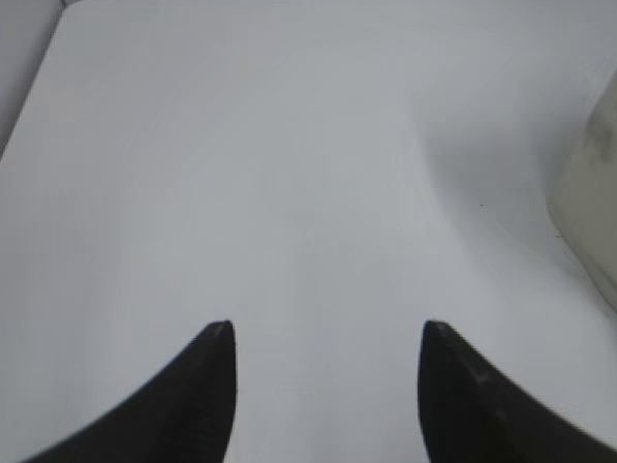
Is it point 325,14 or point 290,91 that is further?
point 325,14

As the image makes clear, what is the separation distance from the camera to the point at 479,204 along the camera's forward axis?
433 mm

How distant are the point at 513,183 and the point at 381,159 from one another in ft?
0.381

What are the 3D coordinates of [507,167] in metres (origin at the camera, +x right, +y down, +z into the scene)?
(0.180, -0.057, 0.457)

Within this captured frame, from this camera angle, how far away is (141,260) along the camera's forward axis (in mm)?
405

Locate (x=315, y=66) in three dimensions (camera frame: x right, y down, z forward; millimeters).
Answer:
(8, -178, 545)

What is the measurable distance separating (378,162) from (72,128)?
0.295 metres

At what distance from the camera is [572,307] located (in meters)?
0.375

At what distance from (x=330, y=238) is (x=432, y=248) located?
83 millimetres

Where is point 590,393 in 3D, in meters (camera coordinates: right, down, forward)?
(0.186, 0.107, 0.339)

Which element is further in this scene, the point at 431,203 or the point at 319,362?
the point at 431,203

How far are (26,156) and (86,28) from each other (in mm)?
204

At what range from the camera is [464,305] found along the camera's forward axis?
37.7 centimetres

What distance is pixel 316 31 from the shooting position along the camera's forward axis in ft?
1.911

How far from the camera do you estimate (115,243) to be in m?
0.415

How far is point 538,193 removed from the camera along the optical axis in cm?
43.9

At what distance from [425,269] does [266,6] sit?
1.305 feet

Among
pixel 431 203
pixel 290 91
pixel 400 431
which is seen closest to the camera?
pixel 400 431

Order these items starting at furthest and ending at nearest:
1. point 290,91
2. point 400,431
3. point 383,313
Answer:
point 290,91 > point 383,313 > point 400,431

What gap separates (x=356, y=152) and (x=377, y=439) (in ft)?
0.825

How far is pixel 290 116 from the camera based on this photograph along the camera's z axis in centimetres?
50.0

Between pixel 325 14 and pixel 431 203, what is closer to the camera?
pixel 431 203

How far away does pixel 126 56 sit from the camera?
22.01 inches
